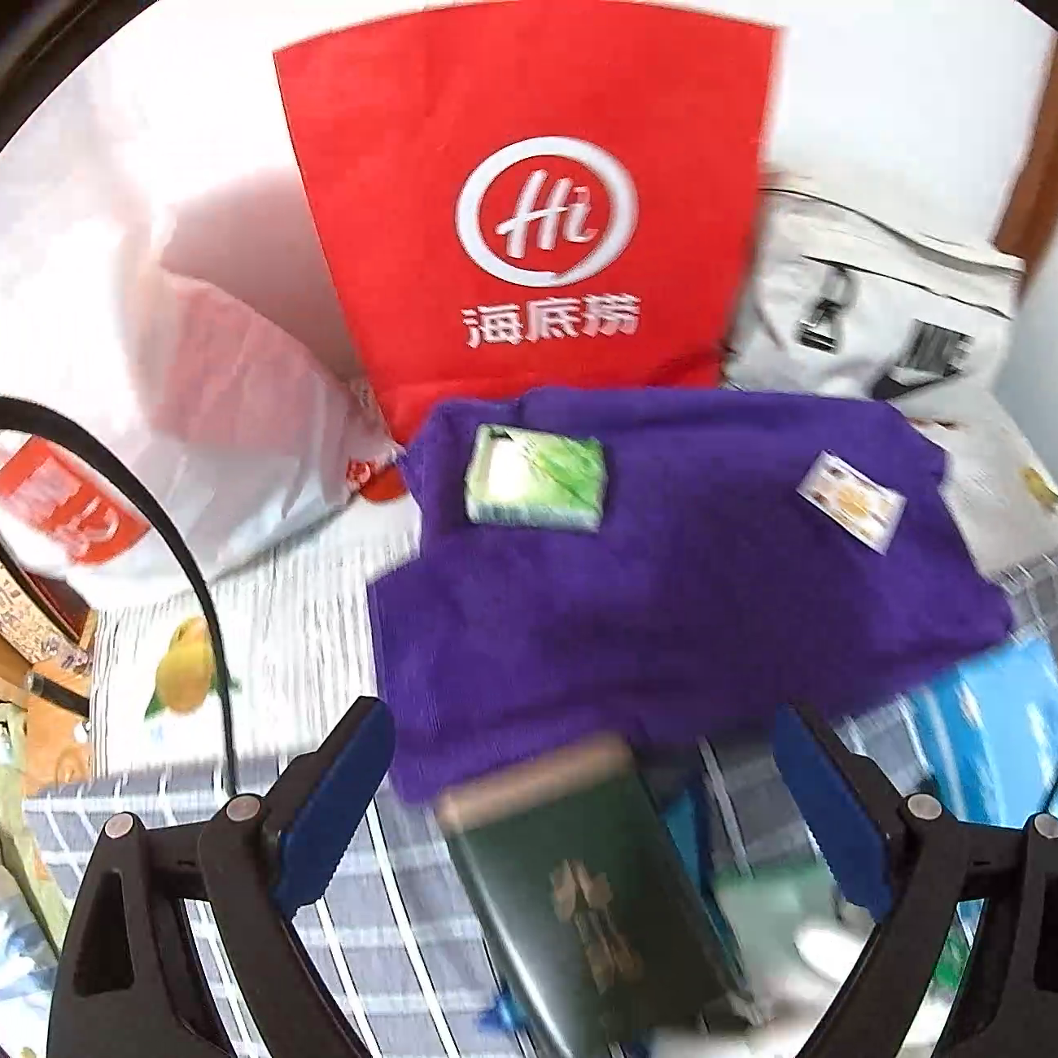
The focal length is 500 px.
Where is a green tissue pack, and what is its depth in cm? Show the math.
Location: (536, 479)
Opposite edges: (467, 472), (605, 483)
Size in pixels = sqrt((605 - 467)^2 + (483 - 472)^2) = 138 px
Actual size ≈ 7.8 cm
Distance from the camera = focal length * actual size / size in pixels = 500 * 7.8 / 138 = 28.3 cm
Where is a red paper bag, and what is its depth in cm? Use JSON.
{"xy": [532, 185], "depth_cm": 18.1}
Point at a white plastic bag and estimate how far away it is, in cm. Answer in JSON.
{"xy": [242, 391], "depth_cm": 19.5}
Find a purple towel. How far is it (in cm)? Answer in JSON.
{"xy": [717, 601], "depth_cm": 27.0}
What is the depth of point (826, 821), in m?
0.079
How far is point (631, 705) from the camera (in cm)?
21.1
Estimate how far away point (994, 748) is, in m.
0.180
